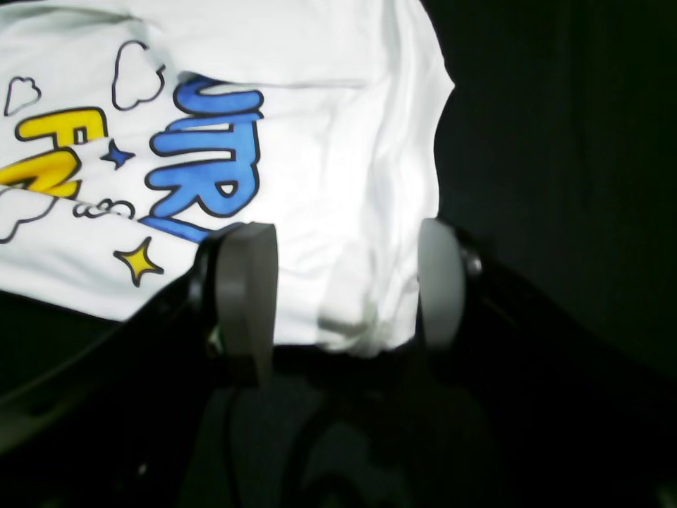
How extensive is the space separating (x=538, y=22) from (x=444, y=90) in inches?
4.28

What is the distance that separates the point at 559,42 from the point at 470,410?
0.287 metres

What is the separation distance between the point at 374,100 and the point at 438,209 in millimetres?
93

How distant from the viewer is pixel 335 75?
290mm

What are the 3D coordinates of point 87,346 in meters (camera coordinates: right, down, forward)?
(-0.158, 0.058, 0.245)

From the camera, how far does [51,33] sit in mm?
327

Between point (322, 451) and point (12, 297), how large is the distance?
0.742 feet

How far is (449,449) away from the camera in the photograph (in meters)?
0.219

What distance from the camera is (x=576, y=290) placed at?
24.5 cm

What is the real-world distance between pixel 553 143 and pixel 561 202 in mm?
47

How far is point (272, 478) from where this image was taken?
0.715 ft

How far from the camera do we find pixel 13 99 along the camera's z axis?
30.5 cm

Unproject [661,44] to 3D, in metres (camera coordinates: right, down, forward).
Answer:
(0.256, -0.167, 0.300)

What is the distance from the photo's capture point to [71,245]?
24.5 cm

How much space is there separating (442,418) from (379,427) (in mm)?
37

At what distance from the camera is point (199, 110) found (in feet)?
0.951

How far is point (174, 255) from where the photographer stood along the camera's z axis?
0.246 meters

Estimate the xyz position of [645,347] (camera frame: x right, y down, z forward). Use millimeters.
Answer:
(188, 57, 233)
